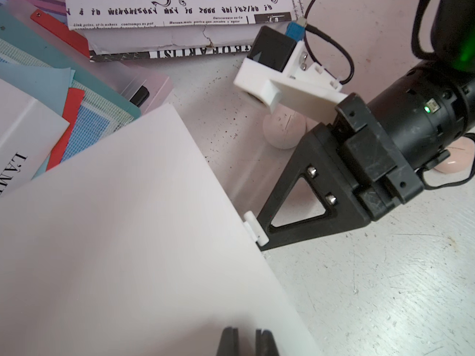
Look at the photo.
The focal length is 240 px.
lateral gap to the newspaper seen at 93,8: 16.8cm to the left.
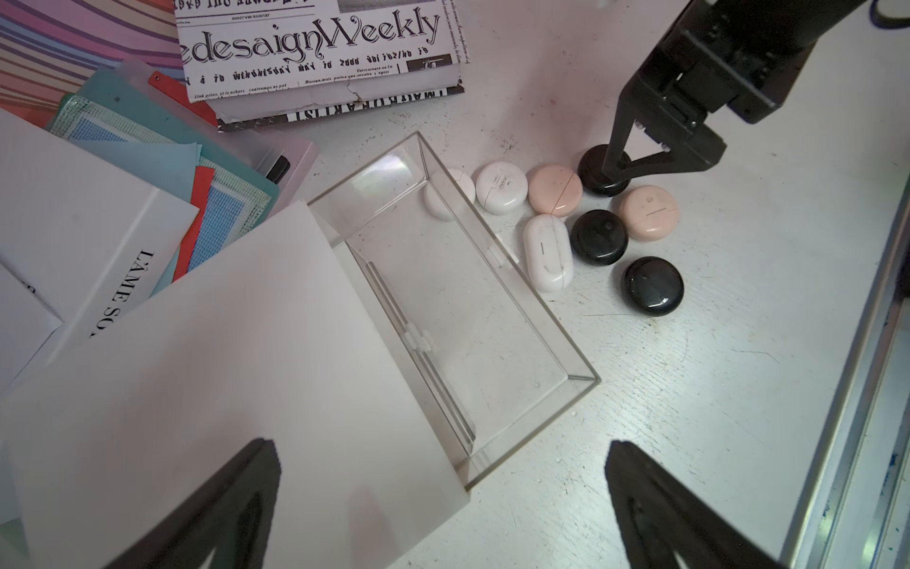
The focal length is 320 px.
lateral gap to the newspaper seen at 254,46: 18.0cm to the left.
